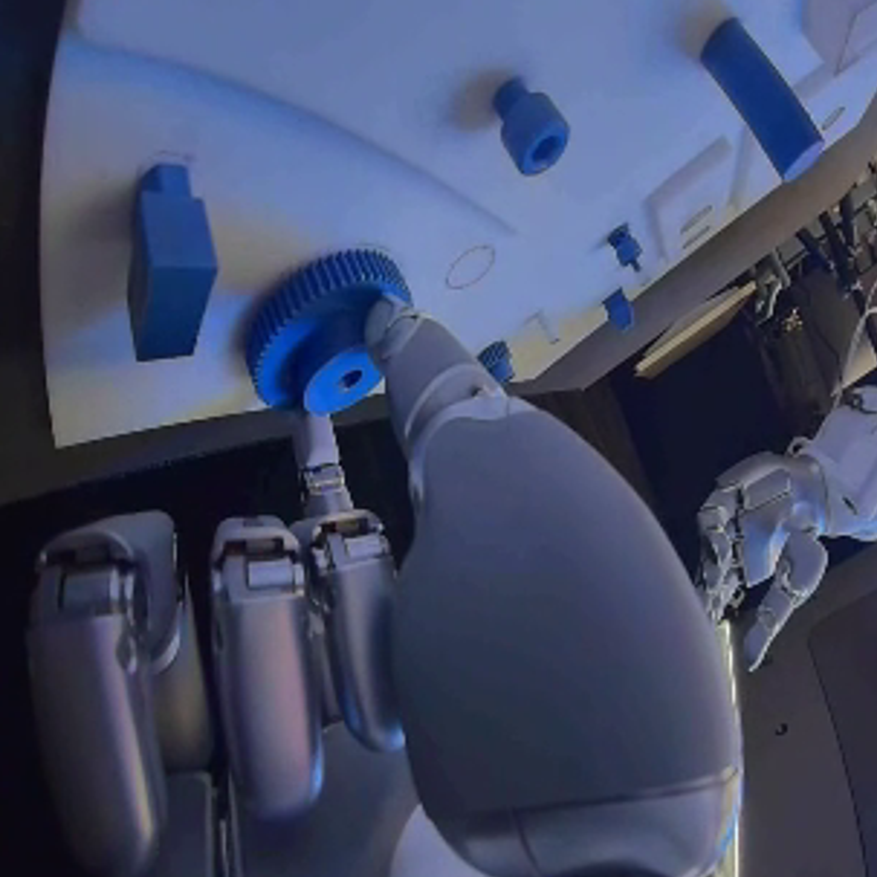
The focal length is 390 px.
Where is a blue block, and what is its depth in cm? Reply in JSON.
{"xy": [175, 264], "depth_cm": 5.4}
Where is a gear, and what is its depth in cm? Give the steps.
Pixel: (305, 348)
Endpoints: (292, 406), (355, 250)
Size in the image = sqrt((355 - 292)^2 + (406 - 250)^2) = 168 px
Physical size: about 5.1 cm
Distance = focal length * physical size / size in the image = 390 * 5.1 / 168 = 11.8 cm
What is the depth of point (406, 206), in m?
0.10
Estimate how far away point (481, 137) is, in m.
0.08
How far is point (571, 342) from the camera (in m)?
0.35
